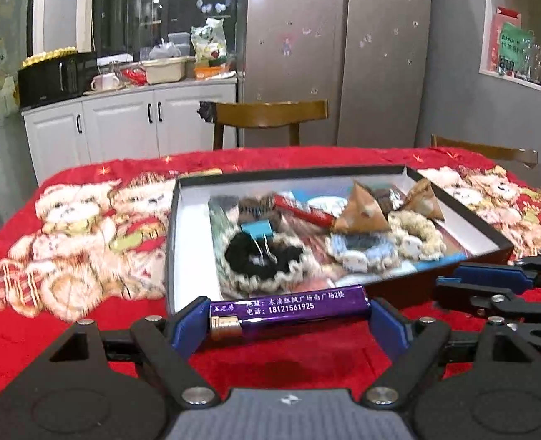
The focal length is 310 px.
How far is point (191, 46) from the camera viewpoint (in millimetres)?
1718

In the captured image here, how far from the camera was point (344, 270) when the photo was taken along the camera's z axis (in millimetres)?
274

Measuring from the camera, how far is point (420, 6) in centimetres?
116.8

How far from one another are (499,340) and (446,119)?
5.276ft

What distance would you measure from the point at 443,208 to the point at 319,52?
3.818 ft

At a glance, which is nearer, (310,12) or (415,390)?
(415,390)

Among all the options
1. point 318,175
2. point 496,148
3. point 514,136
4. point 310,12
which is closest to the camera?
point 318,175

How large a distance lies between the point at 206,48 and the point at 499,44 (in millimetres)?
1571

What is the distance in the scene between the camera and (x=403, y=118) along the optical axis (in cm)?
147.5

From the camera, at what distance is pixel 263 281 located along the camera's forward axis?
229 mm

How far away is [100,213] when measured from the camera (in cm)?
37.1

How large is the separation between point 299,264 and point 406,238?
0.124m

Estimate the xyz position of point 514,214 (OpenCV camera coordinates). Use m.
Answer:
(0.388, -0.012, 0.388)

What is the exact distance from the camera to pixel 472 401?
47 millimetres

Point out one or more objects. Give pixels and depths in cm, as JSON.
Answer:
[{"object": "box", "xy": [191, 235], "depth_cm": 31.3}]

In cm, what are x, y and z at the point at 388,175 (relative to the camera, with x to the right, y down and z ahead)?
(16.9, -6.6, 42.6)

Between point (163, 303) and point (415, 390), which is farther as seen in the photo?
point (163, 303)

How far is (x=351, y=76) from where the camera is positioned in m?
1.328
